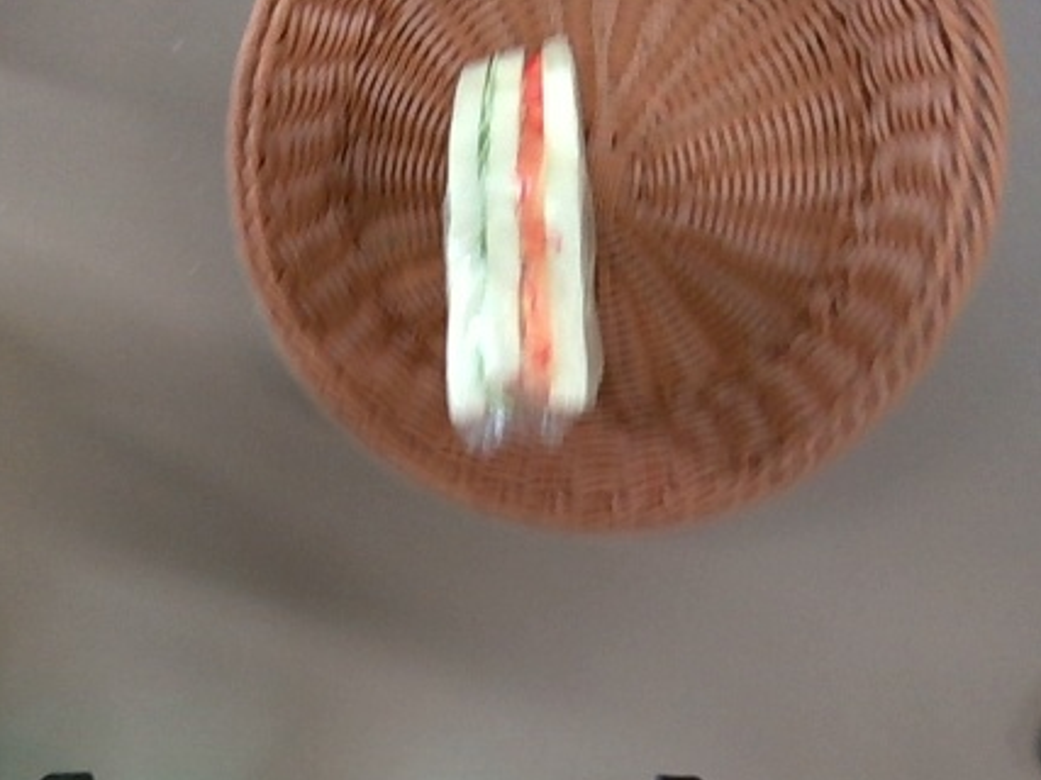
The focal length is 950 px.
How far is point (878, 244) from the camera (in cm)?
38.3
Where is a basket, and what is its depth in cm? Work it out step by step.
Pixel: (791, 59)
Endpoints: (235, 208), (995, 208)
Size in the image = 995 − 235 = 760 px
Real size ≈ 29.3 cm
Distance from the camera = focal length × real size / size in the image = 950 × 29.3 / 760 = 36.6 cm
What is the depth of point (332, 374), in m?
0.425
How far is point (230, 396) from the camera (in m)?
0.499
